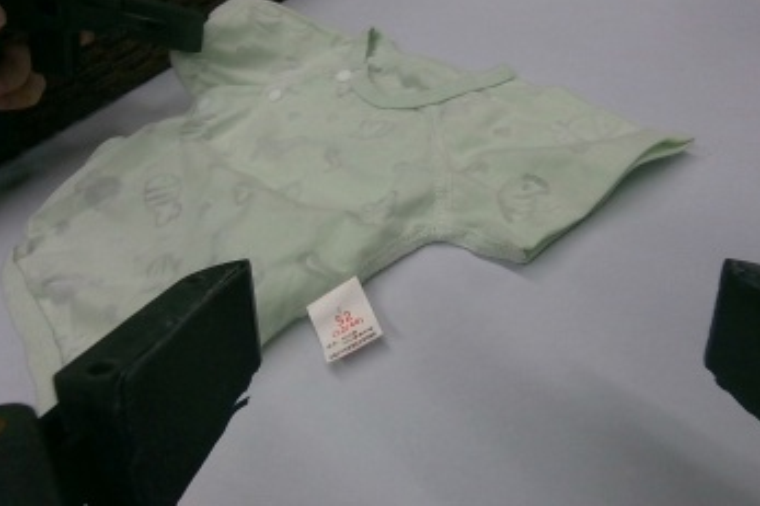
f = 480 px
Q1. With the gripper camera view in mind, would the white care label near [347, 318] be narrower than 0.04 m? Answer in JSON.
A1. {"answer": true}

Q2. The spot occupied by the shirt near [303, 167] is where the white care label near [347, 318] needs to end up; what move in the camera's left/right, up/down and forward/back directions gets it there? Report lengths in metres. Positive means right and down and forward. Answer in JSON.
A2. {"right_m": -0.033, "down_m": -0.062, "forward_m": 0.062}

